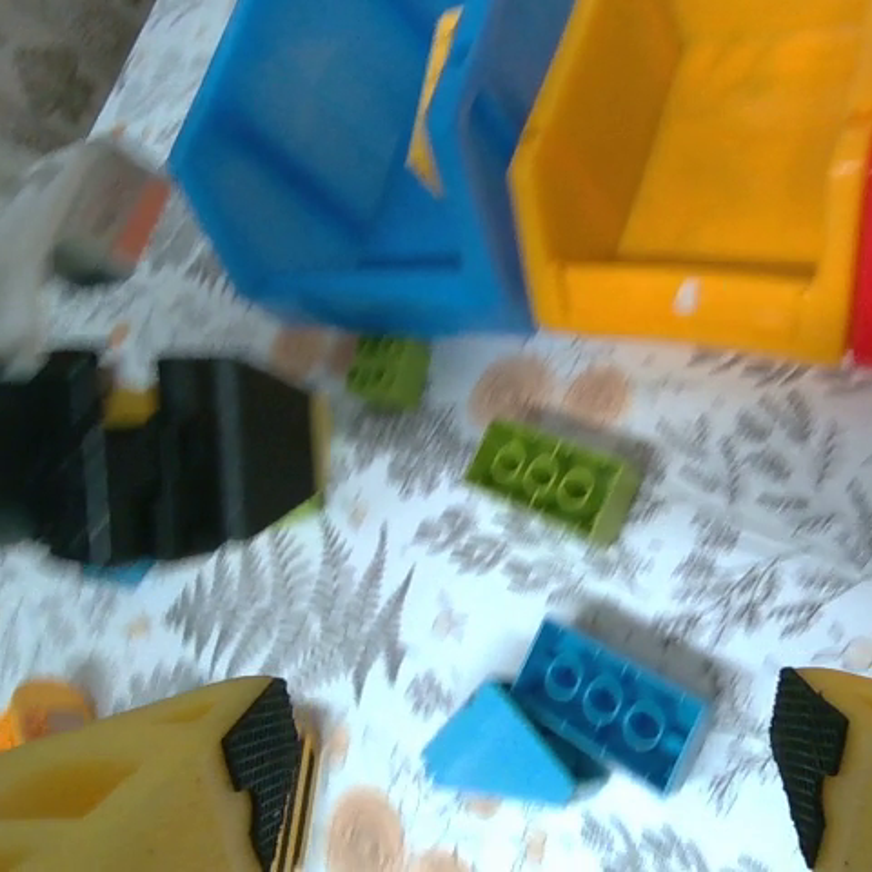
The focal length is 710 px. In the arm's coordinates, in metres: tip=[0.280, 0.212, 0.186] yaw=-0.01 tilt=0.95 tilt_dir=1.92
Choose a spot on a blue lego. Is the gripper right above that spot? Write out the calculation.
Blue lego: pixel (611, 700)
Going straight down, the gripper lands at: (762, 730)
Error right in the image ≈ -0.045 m
Error up in the image ≈ 0.011 m
Image right, in the arm's axes = (cos(yaw), sin(yaw)) = (cos(-0.01), sin(-0.01)) = (1.000, -0.010)
Image up, in the arm's axes = (-sin(yaw), cos(yaw)) = (0.010, 1.000)
Move = error right · image right + error up · image up = -0.045 · (1.000, -0.010) + 0.011 · (0.010, 1.000) = (-0.045, 0.011) m
Goal = tip + move = (0.280, 0.212) + (-0.045, 0.011) = (0.235, 0.223) m
Distance to move = √((-0.045)² + 0.011²) = 0.046 m
Lined up (within 0.02 m)? 0.046 ≥ 0.02, so no
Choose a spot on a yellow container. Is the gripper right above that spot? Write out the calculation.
Yellow container: pixel (720, 164)
Going straight down, the gripper lands at: (762, 730)
Error right in the image ≈ 0.019 m (as if seen from straight overhead; perspective puts the point's pixel left of the landing spot)
Error up in the image ≈ 0.229 m
Image right, in the arm's axes = (cos(yaw), sin(yaw)) = (cos(-0.01), sin(-0.01)) = (1.000, -0.010)
Image up, in the arm's axes = (-sin(yaw), cos(yaw)) = (0.010, 1.000)
Move = error right · image right + error up · image up = 0.019 · (1.000, -0.010) + 0.229 · (0.010, 1.000) = (0.021, 0.229) m
Goal = tip + move = (0.280, 0.212) + (0.021, 0.229) = (0.301, 0.441) m
Distance to move = √(0.021² + 0.229²) = 0.230 m
Lined up (within 0.02 m)? 0.230 ≥ 0.02, so no
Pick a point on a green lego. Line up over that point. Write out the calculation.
Green lego: pixel (553, 476)
Going straight down, the gripper lands at: (762, 730)
Error right in the image ≈ -0.061 m
Error up in the image ≈ 0.092 m
Image right, in the arm's axes = (cos(yaw), sin(yaw)) = (cos(-0.01), sin(-0.01)) = (1.000, -0.010)
Image up, in the arm's axes = (-sin(yaw), cos(yaw)) = (0.010, 1.000)
Move = error right · image right + error up · image up = -0.061 · (1.000, -0.010) + 0.092 · (0.010, 1.000) = (-0.060, 0.093) m
Goal = tip + move = (0.280, 0.212) + (-0.060, 0.093) = (0.220, 0.305) m
Distance to move = √((-0.060)² + 0.093²) = 0.111 m
Lined up already (within 0.02 m)? 0.111 ≥ 0.02, so no
